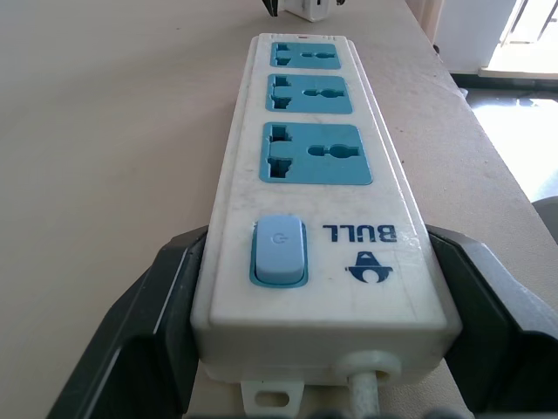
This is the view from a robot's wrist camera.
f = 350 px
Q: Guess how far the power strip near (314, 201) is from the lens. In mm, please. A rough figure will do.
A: It's roughly 94mm from the lens.
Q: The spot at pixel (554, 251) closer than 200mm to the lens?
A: Yep.
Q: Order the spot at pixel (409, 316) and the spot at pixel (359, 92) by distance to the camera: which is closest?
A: It looks like the spot at pixel (409, 316) is nearer.
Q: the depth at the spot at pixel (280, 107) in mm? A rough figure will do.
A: I'd say 142mm.
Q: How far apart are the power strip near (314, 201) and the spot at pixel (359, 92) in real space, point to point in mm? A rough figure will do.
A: Close to 72mm.
